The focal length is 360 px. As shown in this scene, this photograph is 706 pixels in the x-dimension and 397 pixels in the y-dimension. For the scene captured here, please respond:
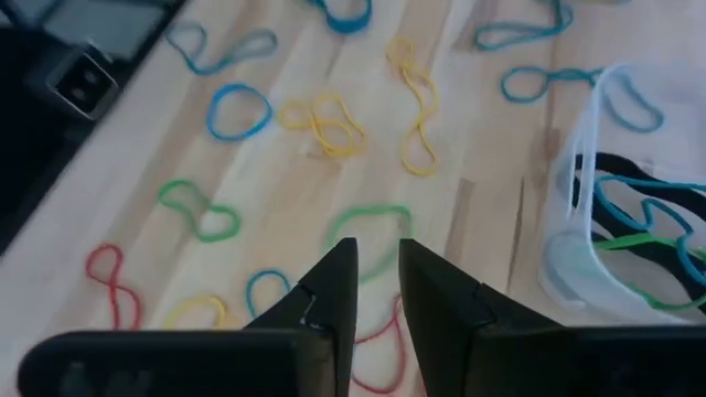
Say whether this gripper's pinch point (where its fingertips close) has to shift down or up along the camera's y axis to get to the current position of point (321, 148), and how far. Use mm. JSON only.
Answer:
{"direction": "up", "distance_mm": 58}

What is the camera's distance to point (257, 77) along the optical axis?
1.086ft

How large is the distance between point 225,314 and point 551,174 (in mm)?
253

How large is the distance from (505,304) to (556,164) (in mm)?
240

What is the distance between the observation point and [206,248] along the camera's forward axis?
263 mm

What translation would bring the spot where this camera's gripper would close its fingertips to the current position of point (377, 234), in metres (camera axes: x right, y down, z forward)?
(0.008, 0.008, 0.147)

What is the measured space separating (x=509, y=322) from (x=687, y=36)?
0.395 meters

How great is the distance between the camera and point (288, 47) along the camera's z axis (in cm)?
34.4

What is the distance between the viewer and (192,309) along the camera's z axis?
245 mm

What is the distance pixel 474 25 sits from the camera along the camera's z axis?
336 mm

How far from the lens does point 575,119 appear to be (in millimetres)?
283

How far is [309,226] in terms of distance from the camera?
0.264 m

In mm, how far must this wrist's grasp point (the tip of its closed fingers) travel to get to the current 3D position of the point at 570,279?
153

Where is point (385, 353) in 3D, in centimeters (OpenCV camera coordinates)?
(2.1, 9.7, 22.3)

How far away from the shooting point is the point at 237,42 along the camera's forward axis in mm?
354

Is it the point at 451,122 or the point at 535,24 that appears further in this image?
the point at 535,24

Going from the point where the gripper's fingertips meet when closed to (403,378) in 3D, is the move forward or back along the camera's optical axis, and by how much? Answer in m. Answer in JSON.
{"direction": "forward", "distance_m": 0.107}

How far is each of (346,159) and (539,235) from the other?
150 millimetres

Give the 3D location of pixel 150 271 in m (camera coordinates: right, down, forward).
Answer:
(-0.145, 0.054, 0.259)

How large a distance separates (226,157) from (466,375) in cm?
27.0

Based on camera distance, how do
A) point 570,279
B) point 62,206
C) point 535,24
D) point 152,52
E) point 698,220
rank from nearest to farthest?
1. point 570,279
2. point 698,220
3. point 62,206
4. point 535,24
5. point 152,52

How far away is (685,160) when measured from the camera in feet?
0.853

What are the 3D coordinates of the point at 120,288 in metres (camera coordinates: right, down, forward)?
(-0.164, 0.065, 0.254)

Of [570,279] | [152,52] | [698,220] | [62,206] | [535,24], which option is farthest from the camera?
[152,52]

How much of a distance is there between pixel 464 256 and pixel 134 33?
0.391 metres

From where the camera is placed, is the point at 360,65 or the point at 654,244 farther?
the point at 360,65

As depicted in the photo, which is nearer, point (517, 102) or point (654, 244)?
point (654, 244)
